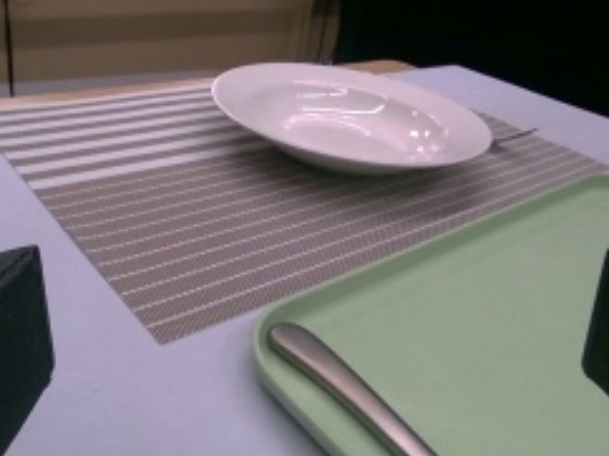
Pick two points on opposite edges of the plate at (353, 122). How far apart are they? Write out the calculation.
Actual span ~ 19.8 cm
Opposite edges: (213, 94), (485, 148)
Span in the image = sqrt((485 - 213)**2 + (148 - 94)**2) = 277 px
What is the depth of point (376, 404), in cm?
20.4
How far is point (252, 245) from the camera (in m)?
0.30
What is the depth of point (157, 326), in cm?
24.1
